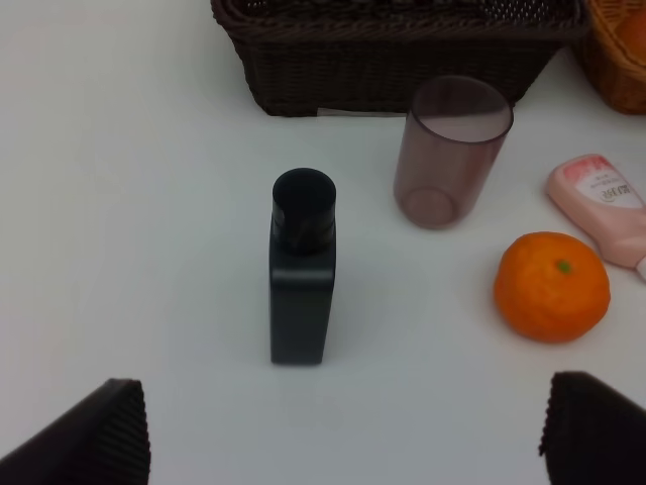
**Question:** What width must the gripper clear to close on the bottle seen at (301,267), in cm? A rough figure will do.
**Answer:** 3 centimeters

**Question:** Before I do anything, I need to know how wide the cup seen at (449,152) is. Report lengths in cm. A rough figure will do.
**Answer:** 6 centimeters

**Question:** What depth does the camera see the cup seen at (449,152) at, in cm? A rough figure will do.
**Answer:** 39 centimeters

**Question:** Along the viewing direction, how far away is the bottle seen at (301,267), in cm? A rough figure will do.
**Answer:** 30 centimeters

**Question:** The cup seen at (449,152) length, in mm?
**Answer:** 113 millimeters

